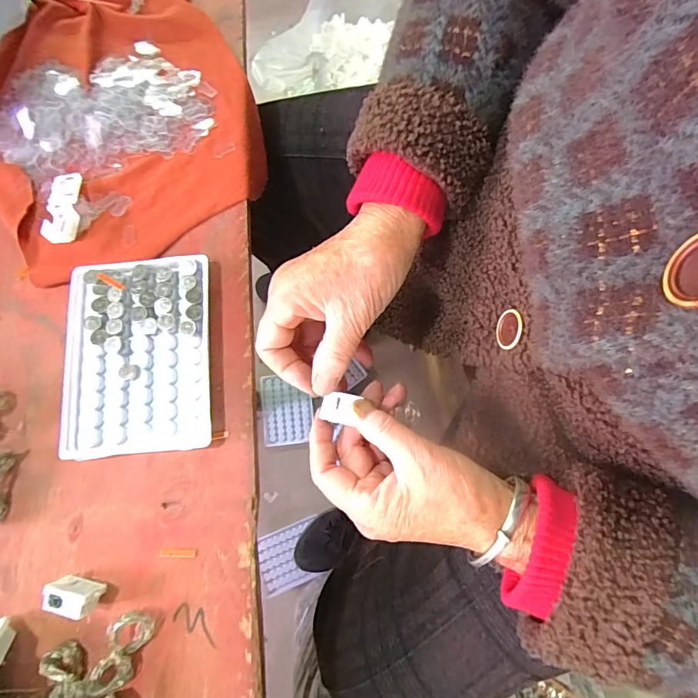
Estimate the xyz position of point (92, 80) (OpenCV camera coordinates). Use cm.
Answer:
(-20.7, -21.7, 35.7)

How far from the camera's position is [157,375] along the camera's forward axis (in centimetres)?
29.1

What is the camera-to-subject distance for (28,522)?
0.282 meters

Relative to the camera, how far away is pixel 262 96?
24.50 inches

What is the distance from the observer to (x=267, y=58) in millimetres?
659

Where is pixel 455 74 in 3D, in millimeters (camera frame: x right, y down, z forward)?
(61, -156, 251)

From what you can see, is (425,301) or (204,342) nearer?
(204,342)

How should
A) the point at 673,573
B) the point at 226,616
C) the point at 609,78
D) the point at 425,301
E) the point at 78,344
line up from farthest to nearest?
1. the point at 425,301
2. the point at 78,344
3. the point at 226,616
4. the point at 673,573
5. the point at 609,78

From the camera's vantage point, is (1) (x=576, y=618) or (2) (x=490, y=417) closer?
(1) (x=576, y=618)

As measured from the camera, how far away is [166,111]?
34.8cm

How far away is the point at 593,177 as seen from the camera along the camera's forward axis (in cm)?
16.1

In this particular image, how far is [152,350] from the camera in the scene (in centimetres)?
29.4

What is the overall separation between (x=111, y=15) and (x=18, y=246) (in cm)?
21.5

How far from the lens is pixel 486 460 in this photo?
0.999 feet

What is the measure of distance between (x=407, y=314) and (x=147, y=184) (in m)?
0.223

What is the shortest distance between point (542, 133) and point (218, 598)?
299 millimetres

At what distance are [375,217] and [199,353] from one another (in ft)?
0.476

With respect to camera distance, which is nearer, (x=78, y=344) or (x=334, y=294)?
(x=334, y=294)

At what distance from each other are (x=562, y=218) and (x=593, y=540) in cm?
15.6

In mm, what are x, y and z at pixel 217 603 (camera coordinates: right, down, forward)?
(-79, 153, 265)

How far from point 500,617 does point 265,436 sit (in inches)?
23.03

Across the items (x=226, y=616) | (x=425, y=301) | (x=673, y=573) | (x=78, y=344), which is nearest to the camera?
(x=673, y=573)

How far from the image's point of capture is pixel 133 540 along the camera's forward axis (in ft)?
0.901
